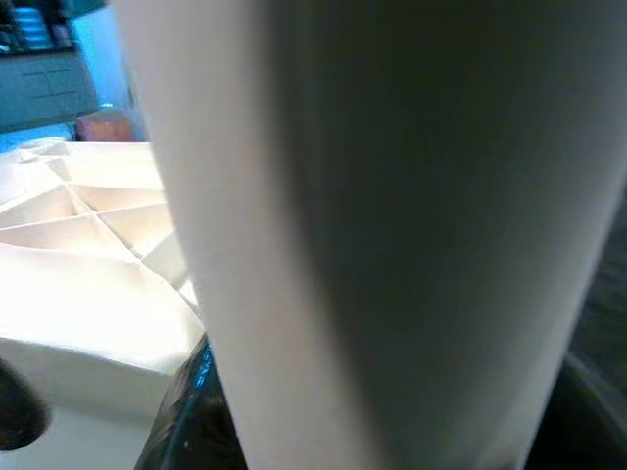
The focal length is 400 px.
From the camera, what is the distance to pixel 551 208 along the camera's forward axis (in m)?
0.054

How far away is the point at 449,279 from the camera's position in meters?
0.051

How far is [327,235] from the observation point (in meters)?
0.049

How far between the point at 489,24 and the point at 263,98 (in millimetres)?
26

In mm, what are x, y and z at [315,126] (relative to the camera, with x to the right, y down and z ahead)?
(0, -12, 46)

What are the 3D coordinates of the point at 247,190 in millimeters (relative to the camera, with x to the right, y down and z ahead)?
(-9, -5, 52)

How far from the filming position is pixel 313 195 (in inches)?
1.88

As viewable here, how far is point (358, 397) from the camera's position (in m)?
0.057

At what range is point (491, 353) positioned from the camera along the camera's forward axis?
5.8cm

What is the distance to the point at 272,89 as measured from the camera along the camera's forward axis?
1.84 inches

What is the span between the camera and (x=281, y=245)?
51mm

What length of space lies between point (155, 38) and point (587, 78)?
0.057 m

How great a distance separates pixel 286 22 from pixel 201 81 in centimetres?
1.4

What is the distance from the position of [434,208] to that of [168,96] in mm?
39

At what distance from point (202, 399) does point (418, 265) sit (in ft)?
0.135

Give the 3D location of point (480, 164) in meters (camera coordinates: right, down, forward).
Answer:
(0.020, -0.008, 0.047)

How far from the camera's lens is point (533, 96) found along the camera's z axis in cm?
4.8

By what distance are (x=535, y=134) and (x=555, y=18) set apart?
0.044 feet
